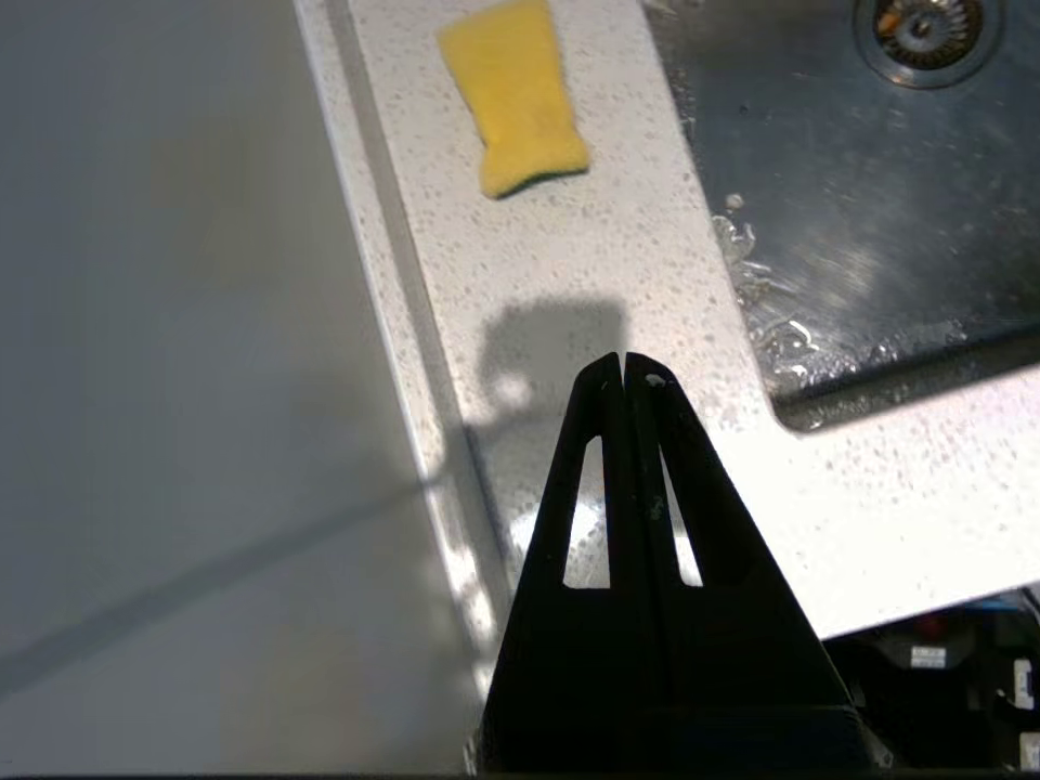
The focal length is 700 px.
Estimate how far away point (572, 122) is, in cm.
35.4
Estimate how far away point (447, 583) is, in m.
0.324
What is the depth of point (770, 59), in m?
0.580
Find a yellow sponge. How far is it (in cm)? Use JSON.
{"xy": [502, 55], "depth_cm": 36.0}
